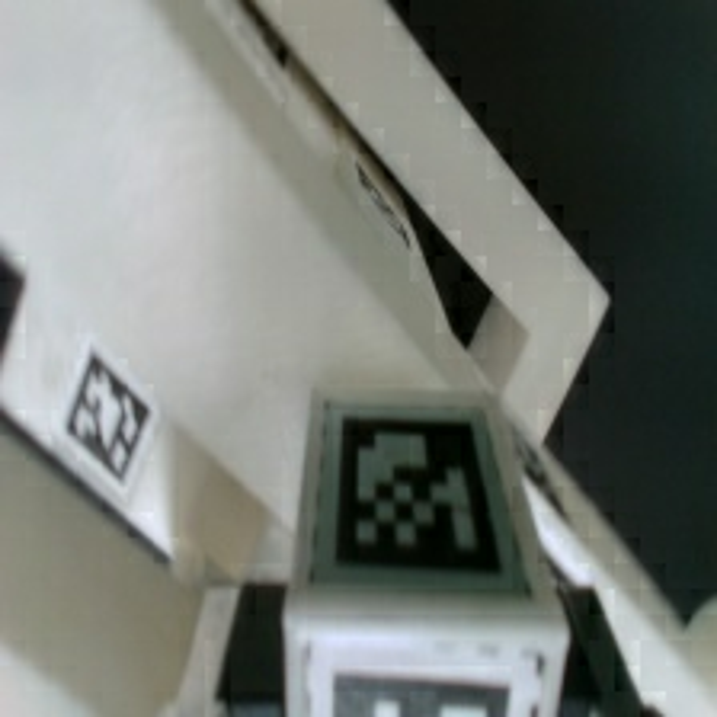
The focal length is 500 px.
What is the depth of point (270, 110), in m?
0.09
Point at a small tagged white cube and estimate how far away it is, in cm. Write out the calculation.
Position in the image: (420, 587)
Opposite edges: (299, 553), (539, 553)
Size in pixels = 539 - 299 = 240 px
Real size: about 3.1 cm
Depth = focal length * real size / size in pixels = 500 * 3.1 / 240 = 6.5 cm
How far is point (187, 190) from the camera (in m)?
0.08
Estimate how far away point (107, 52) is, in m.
0.07
